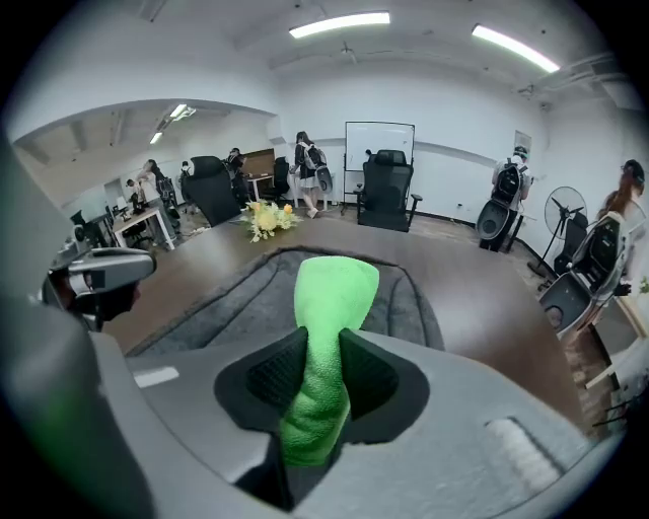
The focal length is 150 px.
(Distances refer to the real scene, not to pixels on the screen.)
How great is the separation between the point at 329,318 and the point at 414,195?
1.581 m

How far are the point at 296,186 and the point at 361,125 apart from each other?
1.827 meters

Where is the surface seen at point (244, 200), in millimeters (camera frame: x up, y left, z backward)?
(1370, 2062, -3532)

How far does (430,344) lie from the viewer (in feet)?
0.455

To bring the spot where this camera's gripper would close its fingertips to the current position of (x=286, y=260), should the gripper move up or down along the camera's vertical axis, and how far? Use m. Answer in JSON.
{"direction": "up", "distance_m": 0.041}

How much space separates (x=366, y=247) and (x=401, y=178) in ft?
4.882

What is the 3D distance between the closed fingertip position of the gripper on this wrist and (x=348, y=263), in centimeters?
5.4

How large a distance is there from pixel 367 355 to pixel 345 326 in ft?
0.099

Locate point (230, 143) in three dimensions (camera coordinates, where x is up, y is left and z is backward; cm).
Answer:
(309.9, 266.1, -333.0)

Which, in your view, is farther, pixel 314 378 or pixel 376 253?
pixel 376 253

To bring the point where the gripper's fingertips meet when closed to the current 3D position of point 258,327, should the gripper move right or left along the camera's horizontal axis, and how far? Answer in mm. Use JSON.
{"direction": "left", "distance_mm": 85}

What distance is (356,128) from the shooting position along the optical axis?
219.3 cm

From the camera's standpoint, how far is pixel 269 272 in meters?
0.275

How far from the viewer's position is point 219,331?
0.164m

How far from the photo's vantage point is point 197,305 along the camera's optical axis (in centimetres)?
17.1

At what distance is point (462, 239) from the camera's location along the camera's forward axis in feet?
6.679

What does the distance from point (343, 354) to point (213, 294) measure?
8.36 inches

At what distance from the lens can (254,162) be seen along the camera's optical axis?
11.568 ft

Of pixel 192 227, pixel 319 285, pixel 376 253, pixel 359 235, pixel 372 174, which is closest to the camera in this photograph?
pixel 319 285

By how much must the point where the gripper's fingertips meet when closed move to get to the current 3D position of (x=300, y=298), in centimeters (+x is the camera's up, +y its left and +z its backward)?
(1.9, 1.2, -0.5)

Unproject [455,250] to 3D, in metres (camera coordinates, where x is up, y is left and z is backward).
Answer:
(0.009, -0.418, -0.404)

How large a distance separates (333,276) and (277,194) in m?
3.763

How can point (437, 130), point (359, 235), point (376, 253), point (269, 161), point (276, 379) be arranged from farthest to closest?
point (269, 161) → point (437, 130) → point (359, 235) → point (376, 253) → point (276, 379)

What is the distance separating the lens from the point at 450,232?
2.242 metres

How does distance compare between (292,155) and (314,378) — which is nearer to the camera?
(314,378)

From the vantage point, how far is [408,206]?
2.837 m

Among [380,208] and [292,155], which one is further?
[292,155]
